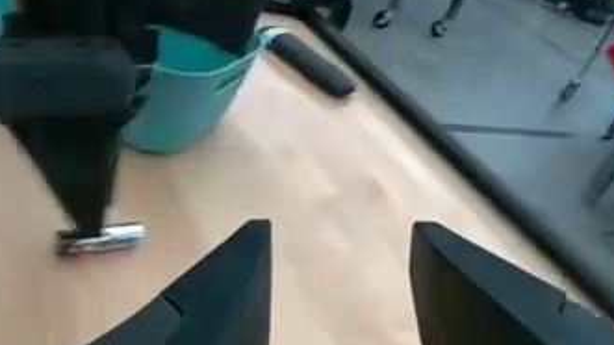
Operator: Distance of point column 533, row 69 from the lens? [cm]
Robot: 446.8 centimetres
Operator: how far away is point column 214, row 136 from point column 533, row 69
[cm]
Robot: 440.3 centimetres
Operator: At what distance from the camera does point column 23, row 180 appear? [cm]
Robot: 37.4 centimetres
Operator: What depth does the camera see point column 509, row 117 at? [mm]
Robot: 3430 millimetres
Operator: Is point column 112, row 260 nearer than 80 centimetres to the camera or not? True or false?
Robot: true
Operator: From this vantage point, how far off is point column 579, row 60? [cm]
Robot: 496.8 centimetres
